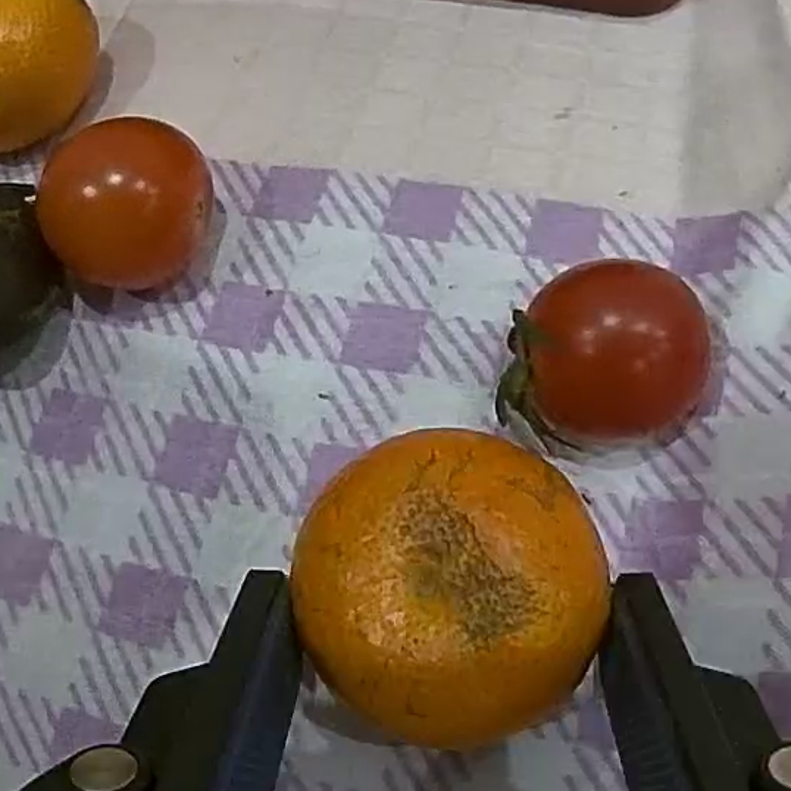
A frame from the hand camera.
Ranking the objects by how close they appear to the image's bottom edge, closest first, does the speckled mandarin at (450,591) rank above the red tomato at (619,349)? yes
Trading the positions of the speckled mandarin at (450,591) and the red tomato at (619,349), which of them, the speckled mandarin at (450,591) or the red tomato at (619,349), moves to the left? the red tomato
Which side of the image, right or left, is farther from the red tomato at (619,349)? left
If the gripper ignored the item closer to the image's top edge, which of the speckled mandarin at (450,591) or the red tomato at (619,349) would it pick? the speckled mandarin
